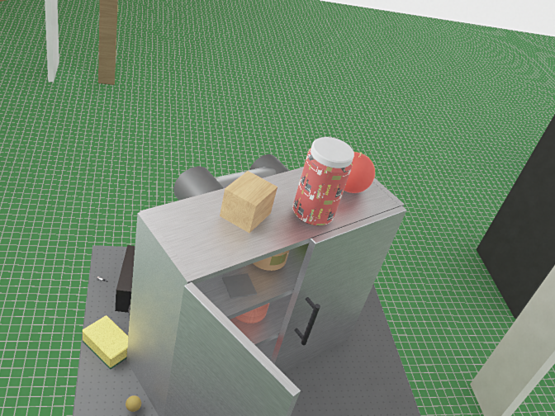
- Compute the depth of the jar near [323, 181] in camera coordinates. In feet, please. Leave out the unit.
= 3.3
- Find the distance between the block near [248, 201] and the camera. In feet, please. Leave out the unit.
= 3.2
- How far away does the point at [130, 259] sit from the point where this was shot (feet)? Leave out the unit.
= 4.5
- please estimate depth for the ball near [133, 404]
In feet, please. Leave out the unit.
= 3.8
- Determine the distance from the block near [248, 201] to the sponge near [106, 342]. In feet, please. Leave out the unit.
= 1.6
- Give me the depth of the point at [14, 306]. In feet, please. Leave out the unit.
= 7.6
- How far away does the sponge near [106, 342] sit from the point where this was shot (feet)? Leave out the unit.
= 4.1
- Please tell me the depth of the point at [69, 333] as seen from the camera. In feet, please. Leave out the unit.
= 7.4
